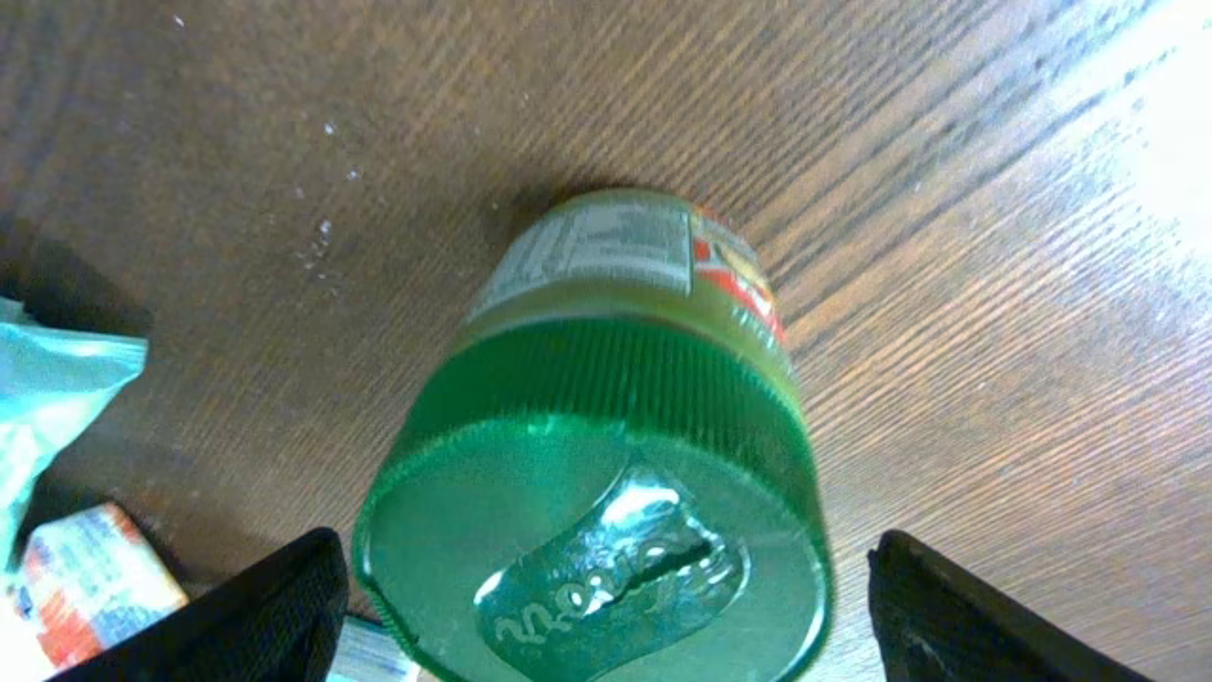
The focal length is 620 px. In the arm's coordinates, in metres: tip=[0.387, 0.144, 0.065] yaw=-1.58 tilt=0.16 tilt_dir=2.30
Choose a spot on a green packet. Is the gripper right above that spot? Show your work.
Green packet: at (65, 368)
Going straight down, the gripper lands at: (599, 564)
Offset right in the picture ≈ -0.152 m
Offset up in the picture ≈ -0.012 m (measured in the arm's xy plane; from this camera angle, the point appears above the landing spot)
Picture right, in the arm's axes = (cos(yaw), sin(yaw)) = (cos(-1.58), sin(-1.58)) = (-0.009, -1.000)
Picture up, in the arm's axes = (-sin(yaw), cos(yaw)) = (1.000, -0.009)
Move = offset right × picture right + offset up × picture up = -0.152 × (-0.009, -1.000) + (-0.012) × (1.000, -0.009) = (-0.011, 0.152) m
Target = tip + move = (0.387, 0.144) + (-0.011, 0.152) = (0.376, 0.296) m
Length of the move = √((-0.011)² + 0.152²) = 0.152 m
Lined up (within 0.02 m)? 0.152 ≥ 0.02, so no
